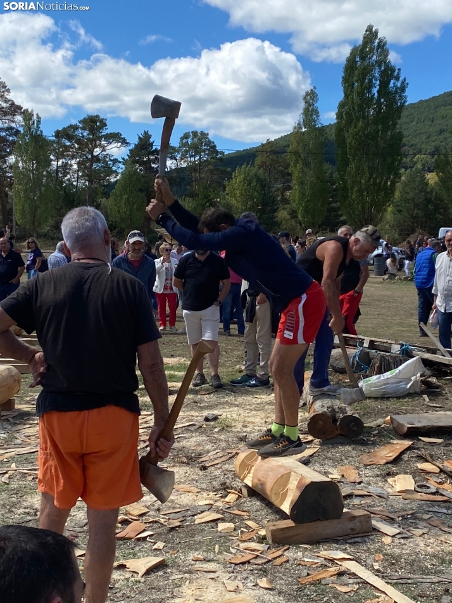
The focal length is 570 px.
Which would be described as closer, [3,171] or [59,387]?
[59,387]

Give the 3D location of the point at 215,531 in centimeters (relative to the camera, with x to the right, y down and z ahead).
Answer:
(-8, 169, 422)

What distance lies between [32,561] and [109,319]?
4.54ft

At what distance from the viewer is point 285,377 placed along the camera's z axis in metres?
4.79

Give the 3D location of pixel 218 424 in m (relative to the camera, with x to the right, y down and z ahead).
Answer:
(-0.09, 1.44, 6.73)

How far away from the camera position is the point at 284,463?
455 centimetres

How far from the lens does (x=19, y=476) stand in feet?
17.2

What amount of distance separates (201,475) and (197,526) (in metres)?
0.98

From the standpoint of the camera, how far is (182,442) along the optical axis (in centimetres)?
614

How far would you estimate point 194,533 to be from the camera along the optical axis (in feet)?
13.7

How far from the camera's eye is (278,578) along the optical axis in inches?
140

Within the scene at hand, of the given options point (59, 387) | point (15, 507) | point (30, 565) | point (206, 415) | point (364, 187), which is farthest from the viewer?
point (364, 187)

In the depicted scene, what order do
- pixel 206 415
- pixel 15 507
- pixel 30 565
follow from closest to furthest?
1. pixel 30 565
2. pixel 15 507
3. pixel 206 415

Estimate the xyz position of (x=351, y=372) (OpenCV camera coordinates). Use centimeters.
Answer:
(147, 83, 670)

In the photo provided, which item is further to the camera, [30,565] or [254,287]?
[254,287]

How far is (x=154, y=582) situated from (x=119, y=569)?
11.8 inches

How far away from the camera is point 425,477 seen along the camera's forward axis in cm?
517

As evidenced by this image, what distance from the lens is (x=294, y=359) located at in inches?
188

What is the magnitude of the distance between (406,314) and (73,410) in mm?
15822

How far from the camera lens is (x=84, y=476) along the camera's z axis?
2.88m

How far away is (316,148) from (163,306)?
167 feet

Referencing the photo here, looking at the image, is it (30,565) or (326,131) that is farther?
(326,131)

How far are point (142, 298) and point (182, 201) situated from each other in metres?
63.5
